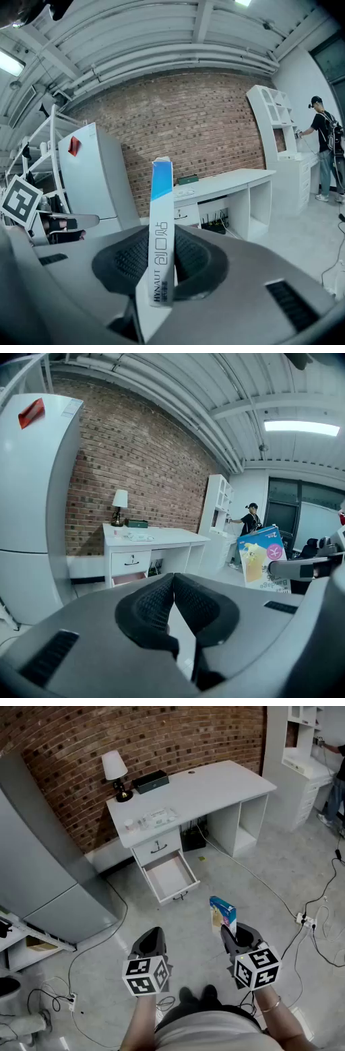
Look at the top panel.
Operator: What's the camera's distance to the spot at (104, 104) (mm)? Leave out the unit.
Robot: 1358
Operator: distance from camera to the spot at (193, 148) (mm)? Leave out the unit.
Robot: 1476
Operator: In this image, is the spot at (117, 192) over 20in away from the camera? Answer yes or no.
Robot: Yes
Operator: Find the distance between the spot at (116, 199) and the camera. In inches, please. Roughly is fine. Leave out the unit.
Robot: 35
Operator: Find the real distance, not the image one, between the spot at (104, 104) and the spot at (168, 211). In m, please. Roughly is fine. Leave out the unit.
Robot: 2.11
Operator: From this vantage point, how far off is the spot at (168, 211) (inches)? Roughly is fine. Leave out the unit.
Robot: 4
